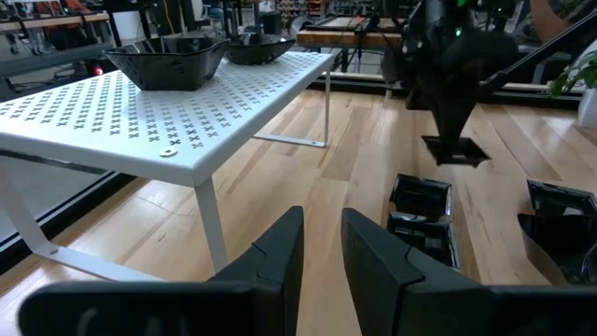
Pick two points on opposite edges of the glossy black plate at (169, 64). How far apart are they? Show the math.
Physical span ≈ 9.2 cm
Opposite edges: (114, 63), (218, 63)
Span in pixels = 218 - 114 = 104 px
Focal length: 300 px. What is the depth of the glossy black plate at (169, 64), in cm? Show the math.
Depth = focal length × physical span / span in pixels = 300 × 9.2 / 104 = 26.5 cm
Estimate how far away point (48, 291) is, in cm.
3.4
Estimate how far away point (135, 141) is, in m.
0.185
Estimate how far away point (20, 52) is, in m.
2.860
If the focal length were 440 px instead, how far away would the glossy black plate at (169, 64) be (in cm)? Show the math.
Depth = focal length × physical span / span in pixels = 440 × 9.2 / 104 = 38.9 cm
